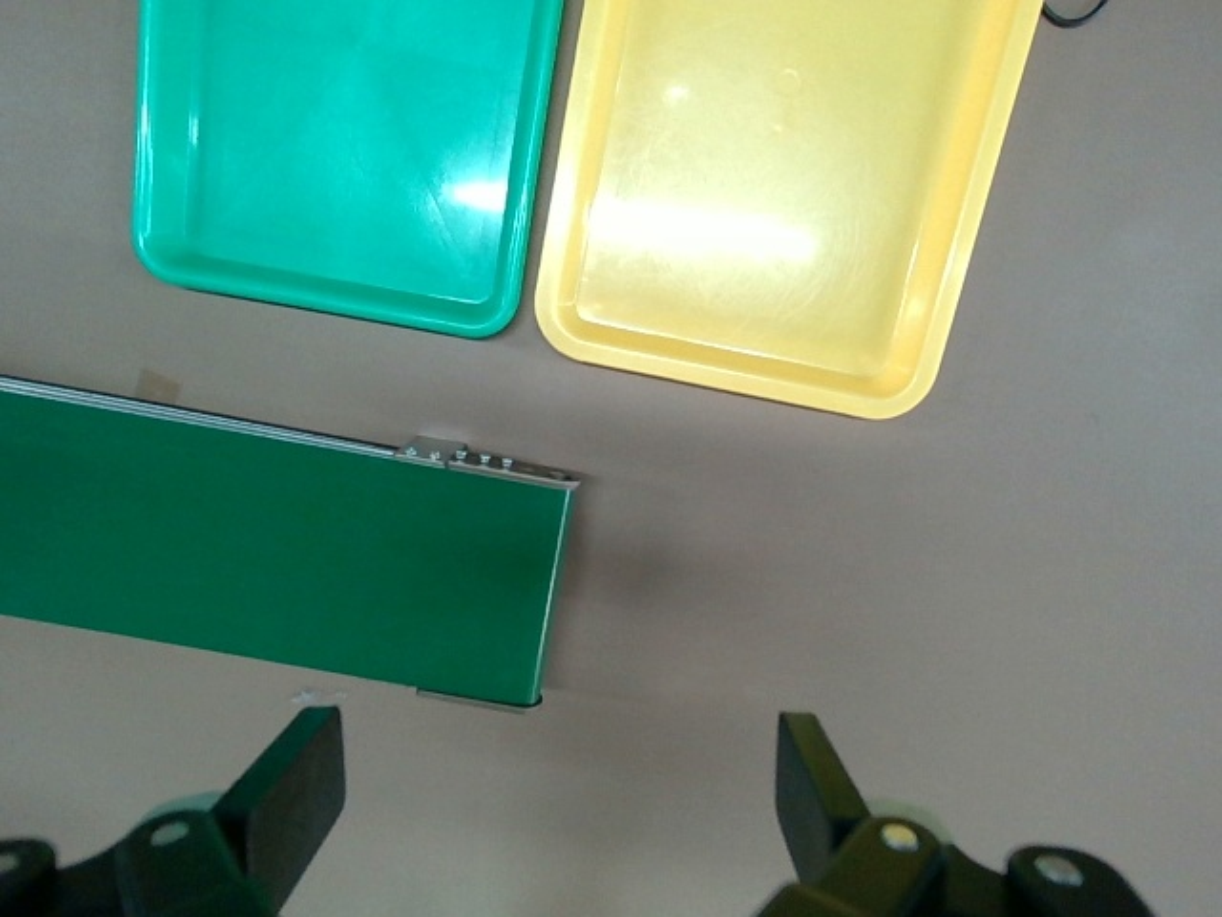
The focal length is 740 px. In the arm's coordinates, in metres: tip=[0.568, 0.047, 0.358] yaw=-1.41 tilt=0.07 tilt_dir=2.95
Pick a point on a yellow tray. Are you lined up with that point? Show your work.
Yellow tray: pixel (778, 163)
Spot straight below the gripper: (607, 455)
Gap right in the picture ≈ 0.113 m
Gap up in the picture ≈ 0.192 m
Picture right, in the arm's axes = (cos(yaw), sin(yaw)) = (cos(-1.41), sin(-1.41)) = (0.160, -0.987)
Picture up, in the arm's axes = (-sin(yaw), cos(yaw)) = (0.987, 0.160)
Move = gap right × picture right + gap up × picture up = 0.113 × (0.160, -0.987) + 0.192 × (0.987, 0.160) = (0.208, -0.081) m
New position = tip + move = (0.568, 0.047) + (0.208, -0.081) = (0.776, -0.034) m
Distance to move = √(0.208² + (-0.081)²) = 0.223 m
Lined up (within 0.02 m)? 0.223 ≥ 0.02, so no
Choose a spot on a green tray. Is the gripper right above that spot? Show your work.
Green tray: pixel (337, 151)
Spot straight below the gripper: (607, 455)
Gap right in the picture ≈ -0.174 m
Gap up in the picture ≈ 0.204 m
Picture right, in the arm's axes = (cos(yaw), sin(yaw)) = (cos(-1.41), sin(-1.41)) = (0.160, -0.987)
Picture up, in the arm's axes = (-sin(yaw), cos(yaw)) = (0.987, 0.160)
Move = gap right × picture right + gap up × picture up = -0.174 × (0.160, -0.987) + 0.204 × (0.987, 0.160) = (0.174, 0.204) m
New position = tip + move = (0.568, 0.047) + (0.174, 0.204) = (0.742, 0.251) m
Distance to move = √(0.174² + 0.204²) = 0.268 m
Lined up (within 0.02 m)? 0.268 ≥ 0.02, so no
